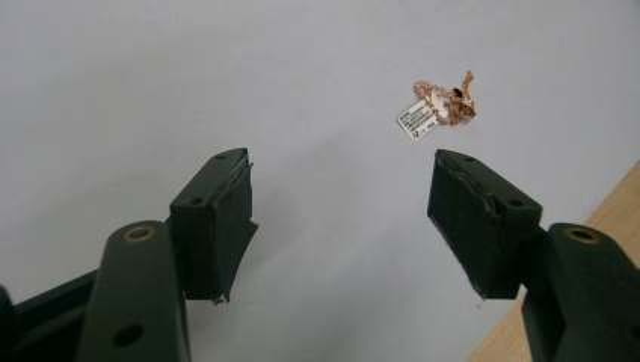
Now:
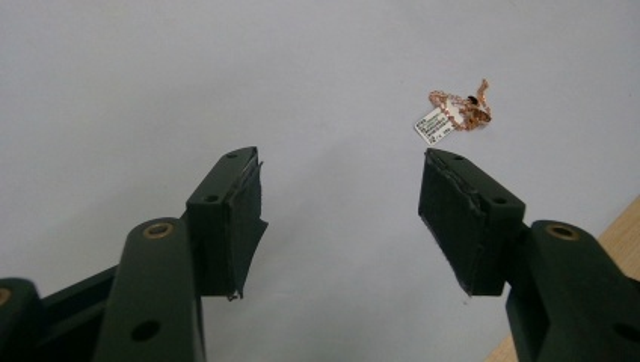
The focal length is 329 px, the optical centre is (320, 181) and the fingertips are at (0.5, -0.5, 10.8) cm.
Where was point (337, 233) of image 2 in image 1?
[320, 233]
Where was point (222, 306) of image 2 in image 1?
[205, 310]
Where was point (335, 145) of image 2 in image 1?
[314, 138]
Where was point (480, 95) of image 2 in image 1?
[465, 88]
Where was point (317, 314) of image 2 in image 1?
[305, 317]
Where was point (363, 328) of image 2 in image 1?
[352, 331]
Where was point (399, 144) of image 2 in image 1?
[382, 138]
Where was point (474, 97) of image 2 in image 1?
[458, 89]
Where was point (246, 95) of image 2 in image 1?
[214, 79]
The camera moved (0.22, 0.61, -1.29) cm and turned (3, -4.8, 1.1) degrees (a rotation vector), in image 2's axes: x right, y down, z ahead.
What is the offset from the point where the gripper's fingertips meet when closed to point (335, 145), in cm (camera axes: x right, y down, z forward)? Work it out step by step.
Match in image 1: (314, 138)
Lens distortion: small
With the camera's turn undone = (314, 138) rotated by (-3, 4.8, -1.1) degrees = (341, 155)
Disparity in y = 155 − 145 = 10 px
Pixels from centre = 155 − 181 = -26 px
Depth = (focal length × move down − pixels from centre × move ahead) ÷ disparity = (329 × 0.61 − (-26) × (-1.29)) ÷ 10 = (200.69 − 33.54) ÷ 10 = 167.15 ÷ 10 = 16.7 cm
Right of the camera = (x − centre x) × depth ÷ focal length = (335 − 320) × 16.7 ÷ 329 = 0.8 cm
Down from the camera = (y − centre y) × depth ÷ focal length = (145 − 181) × 16.7 ÷ 329 = -1.8 cm
From the fingertips = (right, down, depth) − fingertips = (0.8, -1.8, 16.7) − (0.5, -0.5, 10.8) = (0.3, -1.3, 5.9) cm
Is that point where the fingertips would close? no
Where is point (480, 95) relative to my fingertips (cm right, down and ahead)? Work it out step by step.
Match in image 1: (465, 88)
Lens distortion: small
With the camera's turn undone = (465, 88) rotated by (-3, 4.8, -1.1) degrees = (495, 100)
Disparity in x = 495 − 480 = 15 px
Pixels from centre = 495 − 320 = 175 px
Depth = (focal length × move right − pixels from centre × move ahead) ÷ disparity = (329 × 0.22 − 175 × (-1.29)) ÷ 15 = (72.38 − (-225.75)) ÷ 15 = 298.13 ÷ 15 = 19.9 cm
Right of the camera = (x − centre x) × depth ÷ focal length = (480 − 320) × 19.9 ÷ 329 = 9.7 cm
Down from the camera = (y − centre y) × depth ÷ focal length = (95 − 181) × 19.9 ÷ 329 = -5.2 cm
From the fingertips = (right, down, depth) − fingertips = (9.7, -5.2, 19.9) − (0.5, -0.5, 10.8) = (9.2, -4.7, 9.1) cm
Is that point where the fingertips would close? no
